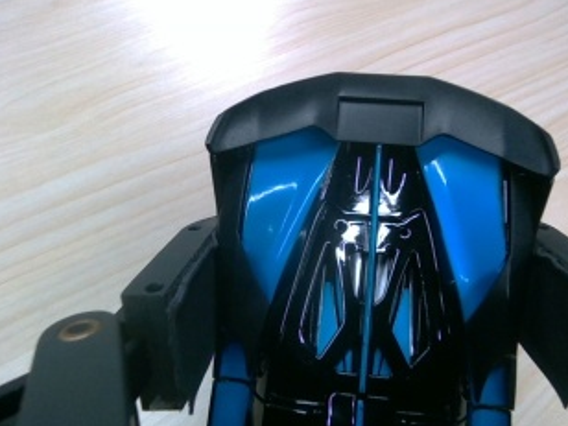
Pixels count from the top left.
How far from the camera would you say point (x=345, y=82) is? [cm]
Approximately 7.8 cm

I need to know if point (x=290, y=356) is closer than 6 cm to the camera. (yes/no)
No

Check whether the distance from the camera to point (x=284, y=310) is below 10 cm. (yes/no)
Yes

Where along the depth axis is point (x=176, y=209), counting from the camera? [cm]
Approximately 16.6 cm

